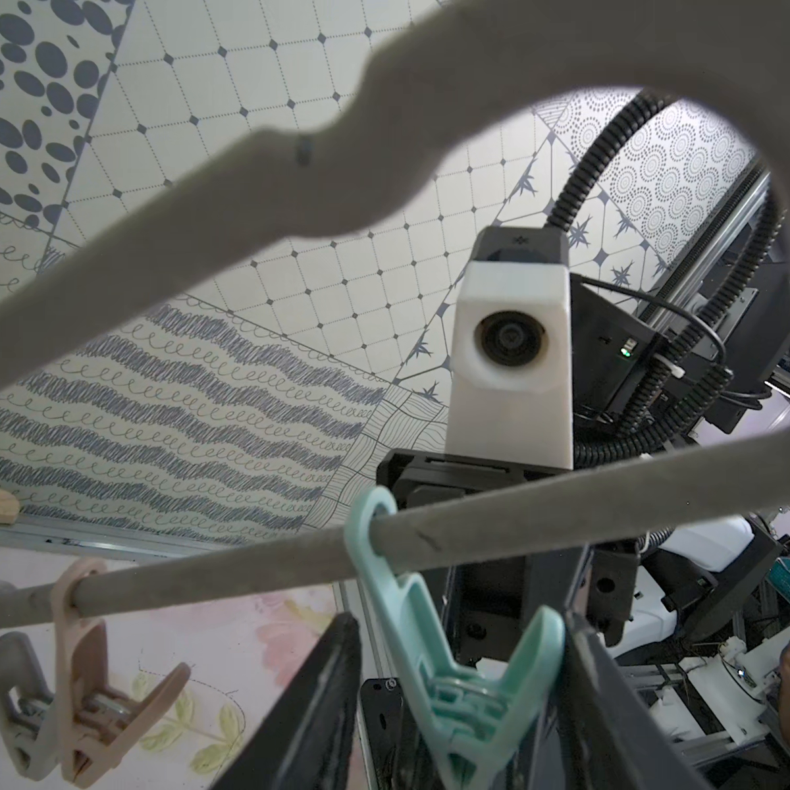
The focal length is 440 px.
Measured from the fingertips in the gripper frame, the small teal clothes peg lies 0.4 centimetres right, 1.3 centimetres down and 0.8 centimetres back.
